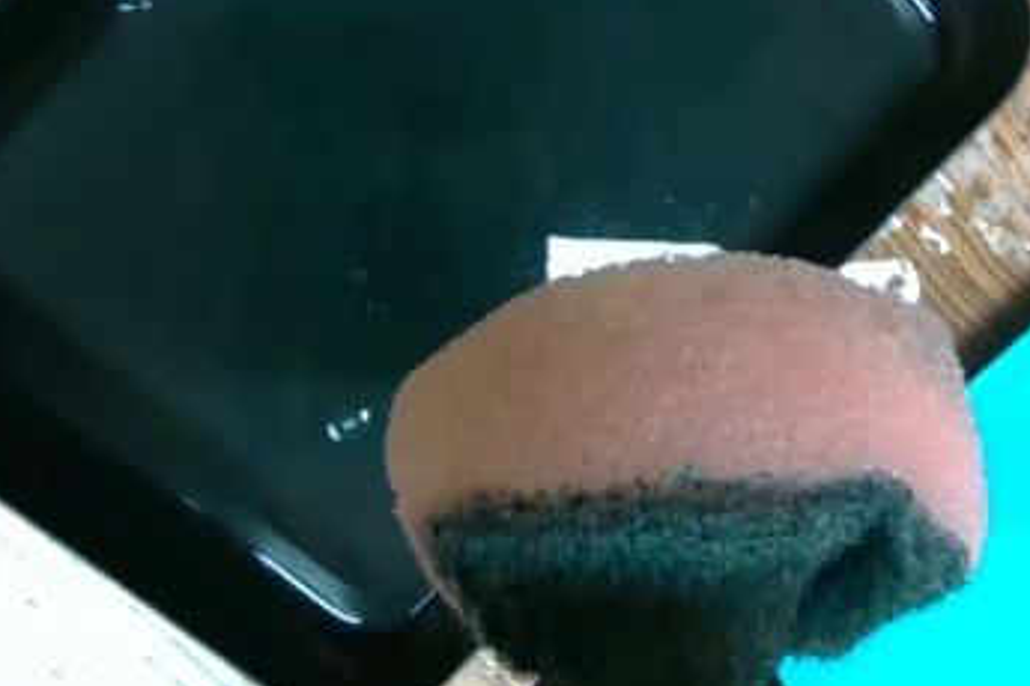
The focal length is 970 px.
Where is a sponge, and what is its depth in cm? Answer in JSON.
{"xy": [691, 484], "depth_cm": 7.0}
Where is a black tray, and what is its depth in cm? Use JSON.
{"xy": [446, 16], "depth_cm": 26.2}
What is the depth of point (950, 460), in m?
0.083
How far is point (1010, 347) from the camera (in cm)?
29.9
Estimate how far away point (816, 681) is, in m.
0.324
